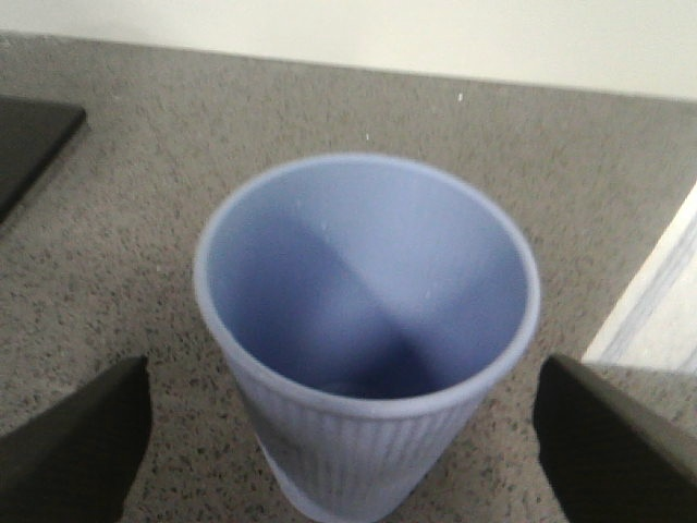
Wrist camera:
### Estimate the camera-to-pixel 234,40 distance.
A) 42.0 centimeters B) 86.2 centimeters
A

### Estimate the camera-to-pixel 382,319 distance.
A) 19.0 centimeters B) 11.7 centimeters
A

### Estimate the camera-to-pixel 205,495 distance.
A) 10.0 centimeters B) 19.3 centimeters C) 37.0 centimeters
B

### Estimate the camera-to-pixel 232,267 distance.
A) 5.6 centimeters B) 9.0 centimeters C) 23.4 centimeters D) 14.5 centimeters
D

